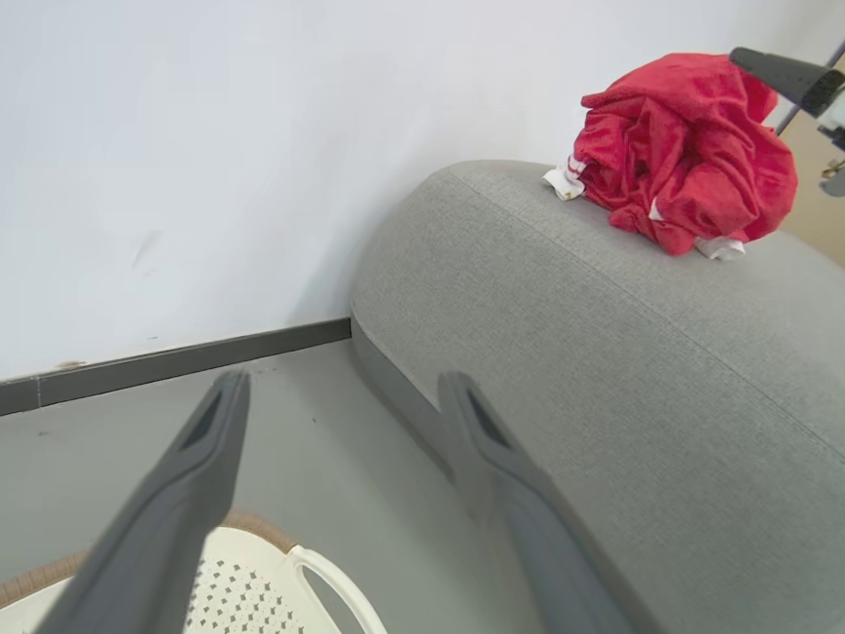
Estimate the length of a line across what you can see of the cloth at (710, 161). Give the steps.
True size ≈ 19.9 cm
Edges: (583, 98), (791, 202)
Apparent size = sqrt((791 - 583)^2 + (202 - 98)^2) = 233 px
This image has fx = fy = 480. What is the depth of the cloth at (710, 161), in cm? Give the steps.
Depth = focal length * true size / apparent size = 480 * 19.9 / 233 = 41.0 cm
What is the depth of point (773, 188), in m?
0.397
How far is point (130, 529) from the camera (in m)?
0.064
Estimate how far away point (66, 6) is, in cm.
30.4
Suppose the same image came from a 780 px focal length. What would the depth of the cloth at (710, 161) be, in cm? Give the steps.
Depth = focal length * true size / apparent size = 780 * 19.9 / 233 = 66.6 cm
